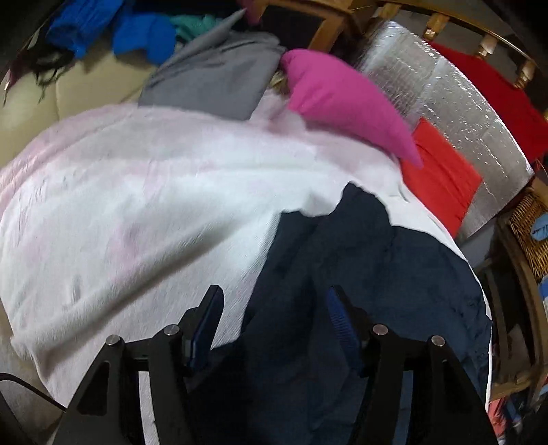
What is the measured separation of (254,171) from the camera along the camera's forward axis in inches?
10.83

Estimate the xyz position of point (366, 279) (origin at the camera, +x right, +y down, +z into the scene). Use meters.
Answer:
(0.074, 0.035, 0.153)

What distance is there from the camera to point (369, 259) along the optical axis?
0.538 feet

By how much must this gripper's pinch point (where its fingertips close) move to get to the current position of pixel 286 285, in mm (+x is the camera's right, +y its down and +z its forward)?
(9, 0, 11)

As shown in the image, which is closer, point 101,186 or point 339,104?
point 101,186

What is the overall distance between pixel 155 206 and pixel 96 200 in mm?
73

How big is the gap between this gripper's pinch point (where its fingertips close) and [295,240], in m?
0.061

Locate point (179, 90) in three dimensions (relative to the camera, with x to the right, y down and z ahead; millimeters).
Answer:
(-189, -292, 320)

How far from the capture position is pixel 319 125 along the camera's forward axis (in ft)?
1.428

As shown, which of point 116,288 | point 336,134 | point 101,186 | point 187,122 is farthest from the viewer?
point 336,134

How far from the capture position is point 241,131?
35.8 cm

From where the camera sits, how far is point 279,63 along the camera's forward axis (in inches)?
16.32

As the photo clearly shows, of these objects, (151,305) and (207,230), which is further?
(207,230)

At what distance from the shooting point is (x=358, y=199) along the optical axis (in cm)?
20.7

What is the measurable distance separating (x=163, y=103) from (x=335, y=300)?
1.433 ft

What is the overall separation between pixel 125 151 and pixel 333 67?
0.418 m

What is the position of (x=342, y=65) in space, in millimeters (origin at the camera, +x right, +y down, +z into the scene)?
(156, -381, 341)

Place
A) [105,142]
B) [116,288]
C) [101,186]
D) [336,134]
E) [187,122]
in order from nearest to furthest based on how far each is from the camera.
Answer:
[116,288] → [101,186] → [105,142] → [187,122] → [336,134]

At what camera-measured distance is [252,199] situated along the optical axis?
0.237 meters

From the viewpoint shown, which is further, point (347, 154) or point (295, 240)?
point (347, 154)

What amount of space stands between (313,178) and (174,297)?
276mm

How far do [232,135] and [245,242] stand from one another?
22.9cm

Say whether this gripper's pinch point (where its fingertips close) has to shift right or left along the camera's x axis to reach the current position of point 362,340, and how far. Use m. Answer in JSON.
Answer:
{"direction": "right", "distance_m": 0.034}

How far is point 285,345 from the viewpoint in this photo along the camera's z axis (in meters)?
0.116

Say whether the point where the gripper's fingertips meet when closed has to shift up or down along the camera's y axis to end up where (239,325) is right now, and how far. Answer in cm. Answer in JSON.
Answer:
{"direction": "down", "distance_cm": 3.6}

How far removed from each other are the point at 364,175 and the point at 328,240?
35.4cm

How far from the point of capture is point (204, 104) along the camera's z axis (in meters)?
0.349
